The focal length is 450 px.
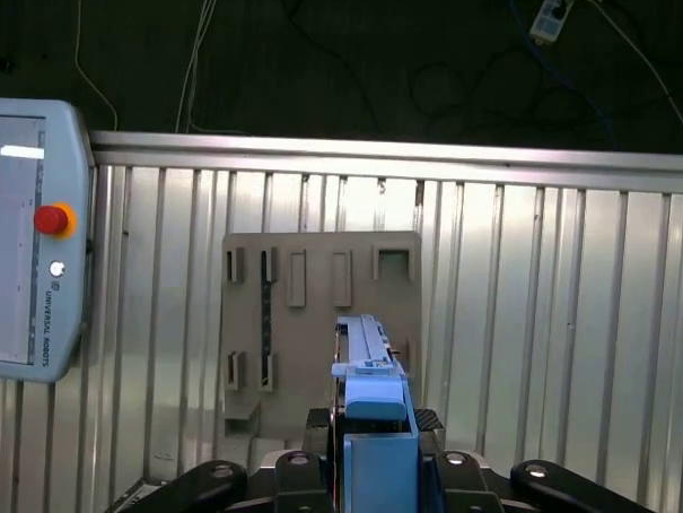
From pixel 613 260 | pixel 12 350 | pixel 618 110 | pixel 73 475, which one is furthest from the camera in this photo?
pixel 618 110

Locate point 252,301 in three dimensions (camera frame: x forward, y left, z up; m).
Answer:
(0.471, 0.094, -0.047)

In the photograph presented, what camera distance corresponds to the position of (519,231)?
1.479 feet

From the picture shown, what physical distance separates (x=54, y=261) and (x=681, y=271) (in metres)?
0.629

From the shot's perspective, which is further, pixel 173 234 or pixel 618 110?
pixel 618 110

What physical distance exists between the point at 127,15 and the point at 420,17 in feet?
2.987

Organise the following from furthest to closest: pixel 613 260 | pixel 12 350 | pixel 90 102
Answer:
pixel 90 102, pixel 12 350, pixel 613 260

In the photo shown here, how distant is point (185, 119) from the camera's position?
1.365 metres

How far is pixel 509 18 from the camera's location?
1247mm

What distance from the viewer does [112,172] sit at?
19.48 inches

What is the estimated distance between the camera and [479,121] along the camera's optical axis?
4.142 ft

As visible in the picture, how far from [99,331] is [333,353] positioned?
0.266m

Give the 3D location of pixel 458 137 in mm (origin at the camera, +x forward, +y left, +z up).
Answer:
(1270, -334, 338)

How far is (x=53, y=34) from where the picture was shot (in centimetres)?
142.2

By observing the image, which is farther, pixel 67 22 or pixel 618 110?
pixel 67 22

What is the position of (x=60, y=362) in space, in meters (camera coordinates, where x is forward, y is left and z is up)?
(0.463, 0.294, -0.111)

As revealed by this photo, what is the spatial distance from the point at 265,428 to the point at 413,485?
0.378m

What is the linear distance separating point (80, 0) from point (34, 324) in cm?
139.0

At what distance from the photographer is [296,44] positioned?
1319 millimetres

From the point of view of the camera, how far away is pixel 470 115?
1.265 meters

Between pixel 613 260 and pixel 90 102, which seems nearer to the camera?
pixel 613 260

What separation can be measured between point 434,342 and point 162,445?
0.320 m

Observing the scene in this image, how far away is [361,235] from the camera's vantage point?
1.508 feet
